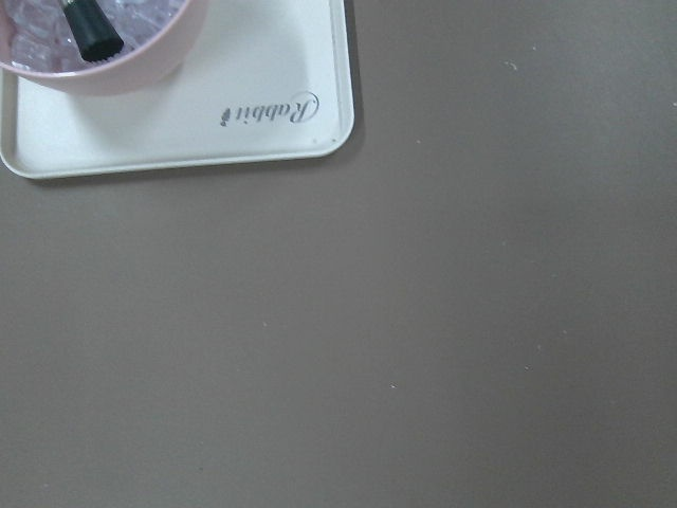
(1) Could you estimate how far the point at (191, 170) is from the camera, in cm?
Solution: 42.9cm
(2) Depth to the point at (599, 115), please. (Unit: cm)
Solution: 43.0cm
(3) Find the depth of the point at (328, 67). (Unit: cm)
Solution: 43.7cm
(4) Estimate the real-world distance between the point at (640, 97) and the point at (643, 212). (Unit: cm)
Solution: 10.4cm
